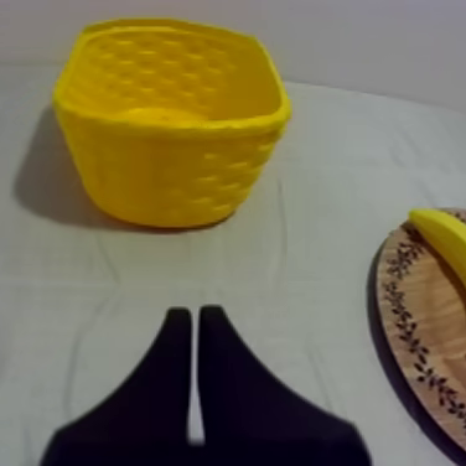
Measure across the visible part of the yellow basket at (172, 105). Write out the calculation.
Actual size ≈ 17.2 cm
Edges: (55, 103), (274, 143)
Size in the image = sqrt((274 - 55)^2 + (143 - 103)^2) = 223 px
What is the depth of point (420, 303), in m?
0.374
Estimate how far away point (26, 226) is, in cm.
40.9
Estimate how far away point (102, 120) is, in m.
0.328
